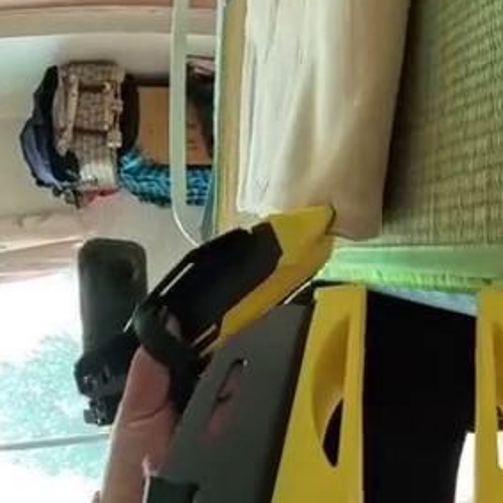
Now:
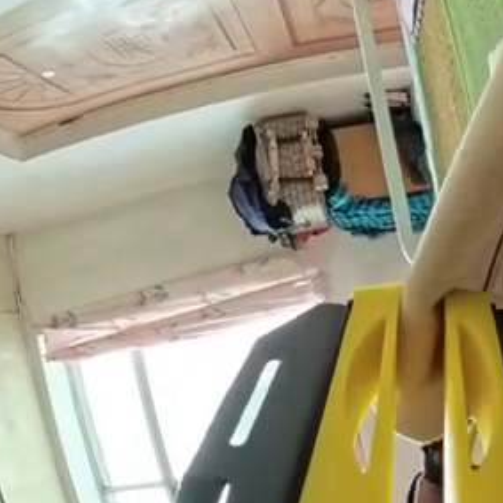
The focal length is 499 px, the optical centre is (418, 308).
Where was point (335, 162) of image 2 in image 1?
[133, 120]
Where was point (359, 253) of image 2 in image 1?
[147, 221]
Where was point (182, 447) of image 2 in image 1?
out of view
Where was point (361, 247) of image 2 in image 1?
[149, 215]
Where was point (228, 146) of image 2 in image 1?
[29, 85]
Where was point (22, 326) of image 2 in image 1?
out of view
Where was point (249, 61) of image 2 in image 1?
out of view
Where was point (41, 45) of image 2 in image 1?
out of view
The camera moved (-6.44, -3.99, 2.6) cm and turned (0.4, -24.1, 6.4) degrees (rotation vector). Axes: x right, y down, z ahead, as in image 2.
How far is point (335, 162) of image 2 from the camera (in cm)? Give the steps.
In image 1: (133, 120)
Lens distortion: too large to triangulate
Depth by eye ≈ 266.5 cm
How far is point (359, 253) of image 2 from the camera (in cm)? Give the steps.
In image 1: (147, 221)
Lens distortion: too large to triangulate
Depth by eye ≈ 342.4 cm
